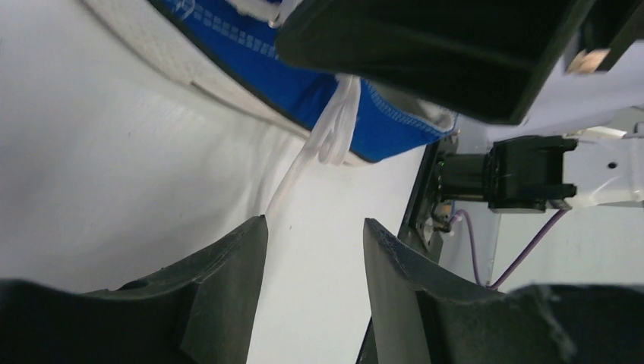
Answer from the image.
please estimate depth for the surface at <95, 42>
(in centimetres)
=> 12.3 cm
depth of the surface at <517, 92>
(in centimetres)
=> 8.7 cm
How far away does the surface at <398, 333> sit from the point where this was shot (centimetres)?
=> 7.4 cm
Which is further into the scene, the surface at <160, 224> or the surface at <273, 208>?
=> The surface at <273, 208>
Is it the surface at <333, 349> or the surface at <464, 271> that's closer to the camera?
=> The surface at <333, 349>
